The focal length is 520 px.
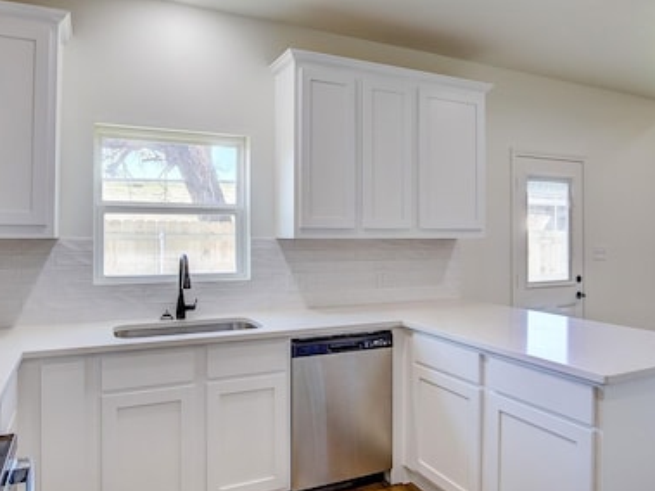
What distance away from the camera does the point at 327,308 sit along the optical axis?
130 inches

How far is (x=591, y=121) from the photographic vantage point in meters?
4.51

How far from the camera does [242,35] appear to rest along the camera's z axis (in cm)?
312

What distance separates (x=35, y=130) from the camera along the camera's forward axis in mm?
2323

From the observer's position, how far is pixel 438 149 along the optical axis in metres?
3.34

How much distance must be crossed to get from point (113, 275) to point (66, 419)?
870 millimetres

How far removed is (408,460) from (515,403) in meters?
0.97

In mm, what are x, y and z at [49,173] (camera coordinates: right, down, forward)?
(-1281, -332, 2357)

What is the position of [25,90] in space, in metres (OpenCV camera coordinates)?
(-1.37, -0.70, 2.30)

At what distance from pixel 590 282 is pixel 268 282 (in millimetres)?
2954

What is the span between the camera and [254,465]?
2.54m

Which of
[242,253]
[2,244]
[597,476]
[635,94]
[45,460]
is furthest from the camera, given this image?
[635,94]

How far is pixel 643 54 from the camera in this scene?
12.3ft

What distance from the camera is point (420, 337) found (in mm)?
2769

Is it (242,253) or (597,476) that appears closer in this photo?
(597,476)

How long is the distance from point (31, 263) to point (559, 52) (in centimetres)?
368

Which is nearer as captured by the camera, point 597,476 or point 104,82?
point 597,476

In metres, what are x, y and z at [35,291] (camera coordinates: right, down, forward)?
(-1.49, 0.23, 2.63)

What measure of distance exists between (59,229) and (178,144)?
804mm

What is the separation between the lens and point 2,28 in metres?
2.26

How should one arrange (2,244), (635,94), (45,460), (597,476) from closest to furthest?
(597,476) → (45,460) → (2,244) → (635,94)

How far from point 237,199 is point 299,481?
5.30ft

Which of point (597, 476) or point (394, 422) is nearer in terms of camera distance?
point (597, 476)
